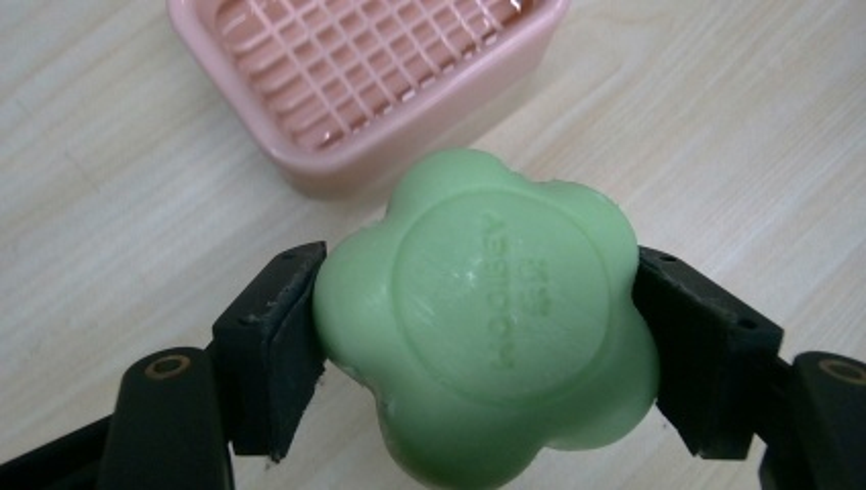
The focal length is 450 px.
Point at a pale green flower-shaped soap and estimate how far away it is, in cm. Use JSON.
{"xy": [478, 321], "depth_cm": 7.1}
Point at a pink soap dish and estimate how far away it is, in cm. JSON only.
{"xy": [350, 76], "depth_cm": 15.8}
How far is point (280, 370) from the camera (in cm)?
6.9
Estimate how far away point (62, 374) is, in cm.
15.6
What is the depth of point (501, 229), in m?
0.073
